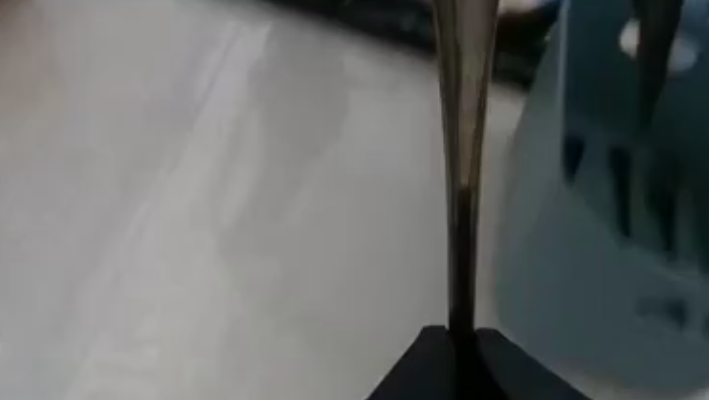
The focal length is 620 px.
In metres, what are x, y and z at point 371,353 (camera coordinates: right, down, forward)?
(0.010, 0.087, 0.345)

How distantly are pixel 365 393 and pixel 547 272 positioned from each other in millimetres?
120

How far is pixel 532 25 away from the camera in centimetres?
52.7

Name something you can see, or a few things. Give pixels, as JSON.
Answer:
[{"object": "fork", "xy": [461, 127]}]

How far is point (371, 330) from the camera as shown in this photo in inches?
13.94

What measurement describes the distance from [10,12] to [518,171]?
367mm

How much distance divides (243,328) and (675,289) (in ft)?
0.744

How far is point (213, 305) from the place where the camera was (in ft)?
1.120

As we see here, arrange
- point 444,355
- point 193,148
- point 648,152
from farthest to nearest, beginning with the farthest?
point 648,152 → point 193,148 → point 444,355

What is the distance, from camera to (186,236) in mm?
367

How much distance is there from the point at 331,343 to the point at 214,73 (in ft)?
0.750

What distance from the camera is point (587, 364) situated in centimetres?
36.2

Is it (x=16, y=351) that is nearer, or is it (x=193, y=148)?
(x=16, y=351)

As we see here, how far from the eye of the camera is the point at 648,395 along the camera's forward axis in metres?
0.367

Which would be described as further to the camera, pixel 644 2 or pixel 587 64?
pixel 587 64

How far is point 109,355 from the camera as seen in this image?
1.019 ft

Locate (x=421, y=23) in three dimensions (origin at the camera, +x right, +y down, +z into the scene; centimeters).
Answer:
(5.8, -14.7, 53.2)

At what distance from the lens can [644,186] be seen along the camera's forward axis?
18.92 inches
